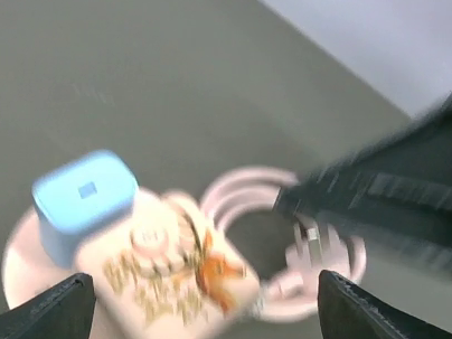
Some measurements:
<question>If this photo were mirrored horizontally, would the blue plug appear to the right or left of the pink socket cube at x=172, y=282? Answer in JSON.</question>
<answer>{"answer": "right"}</answer>
<question>Trimming the image upward from its lower edge, which of the blue plug or the pink socket cube at x=172, y=282 is the first to be trimmed off? Answer in JSON.</question>
<answer>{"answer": "the pink socket cube"}</answer>
<question>To tap the blue plug on the edge nearest to the gripper, which edge should the gripper aim for, left or right as seen by the camera? Answer in JSON.</question>
<answer>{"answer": "right"}</answer>
<question>Scanning this photo from bottom to top, which do you reach first, the blue plug or the pink socket cube at x=172, y=282? Answer in JSON.</question>
<answer>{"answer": "the pink socket cube"}</answer>
